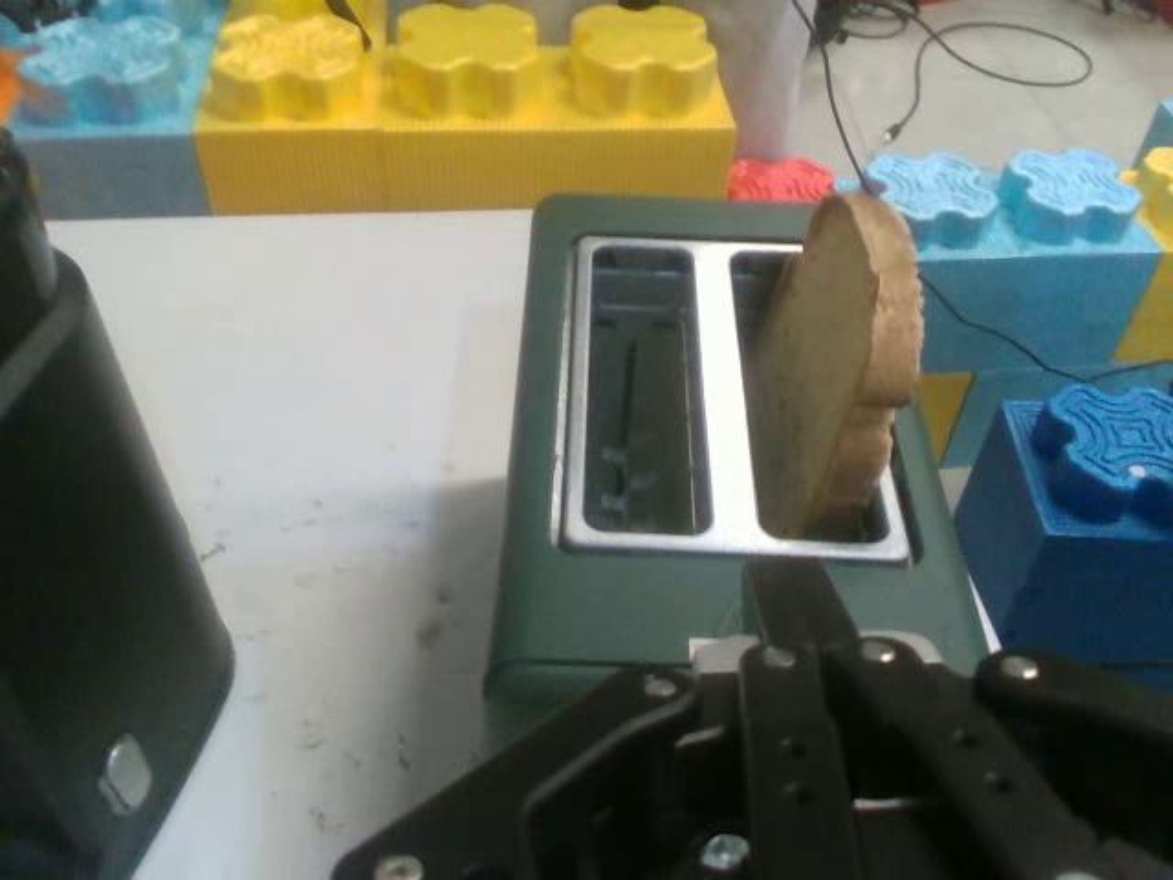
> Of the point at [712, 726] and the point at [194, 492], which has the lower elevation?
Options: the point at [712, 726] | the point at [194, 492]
the point at [194, 492]
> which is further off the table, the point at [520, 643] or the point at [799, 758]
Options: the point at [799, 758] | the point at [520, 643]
the point at [799, 758]
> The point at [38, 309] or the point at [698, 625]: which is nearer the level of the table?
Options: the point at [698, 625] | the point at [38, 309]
the point at [698, 625]
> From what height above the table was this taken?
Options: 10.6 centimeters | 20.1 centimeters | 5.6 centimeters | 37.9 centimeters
37.9 centimeters
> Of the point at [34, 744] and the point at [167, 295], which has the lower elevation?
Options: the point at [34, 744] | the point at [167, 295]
the point at [167, 295]
